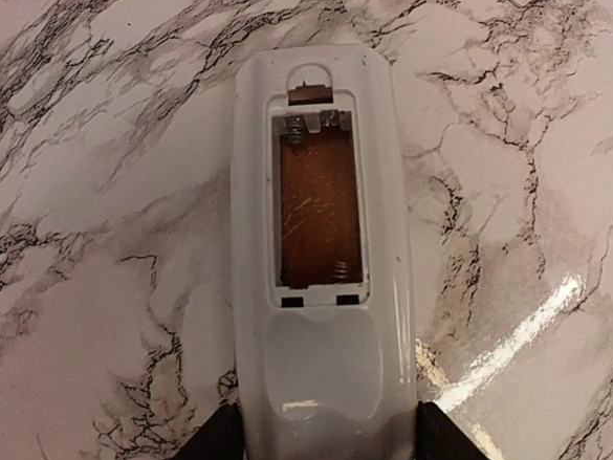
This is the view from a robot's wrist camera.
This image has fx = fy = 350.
pixel x=131, y=447 or pixel x=413, y=437 nearer camera: pixel x=413, y=437
deeper object, pixel x=528, y=65 vs pixel x=348, y=272: pixel x=528, y=65
camera depth of pixel x=263, y=225: 3.5 inches
